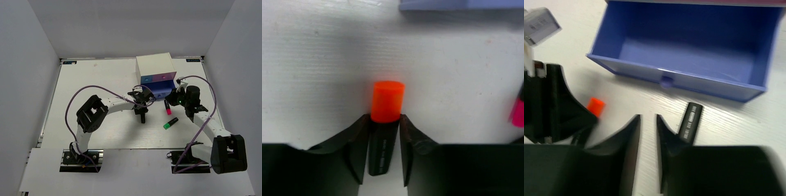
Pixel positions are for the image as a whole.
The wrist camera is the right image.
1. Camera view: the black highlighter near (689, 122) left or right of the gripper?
right
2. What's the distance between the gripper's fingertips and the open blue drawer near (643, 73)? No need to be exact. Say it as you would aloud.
four inches
